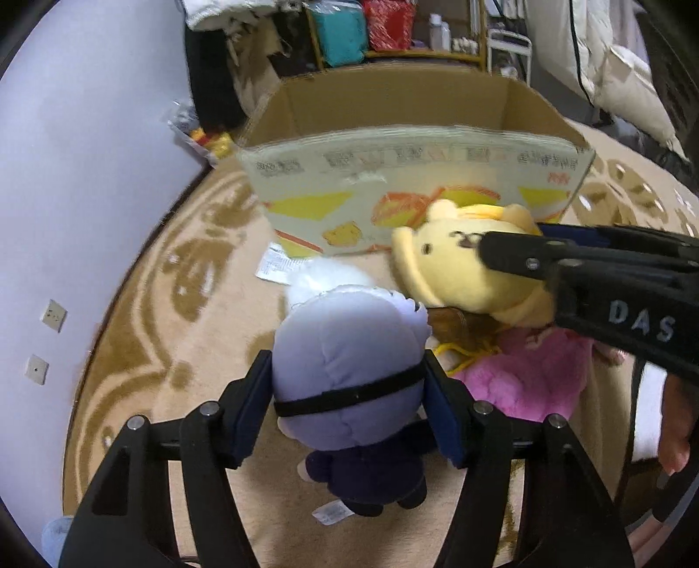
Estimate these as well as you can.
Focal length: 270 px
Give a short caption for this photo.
Gripper reaching for a plush toy

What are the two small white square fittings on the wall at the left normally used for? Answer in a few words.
Wall outlets, for plugging things in

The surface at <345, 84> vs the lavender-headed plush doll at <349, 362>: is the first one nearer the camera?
No.

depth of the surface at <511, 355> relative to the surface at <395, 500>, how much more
About 53 millimetres.

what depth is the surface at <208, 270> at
About 249 millimetres.

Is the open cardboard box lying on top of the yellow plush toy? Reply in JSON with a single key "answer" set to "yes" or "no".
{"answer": "no"}

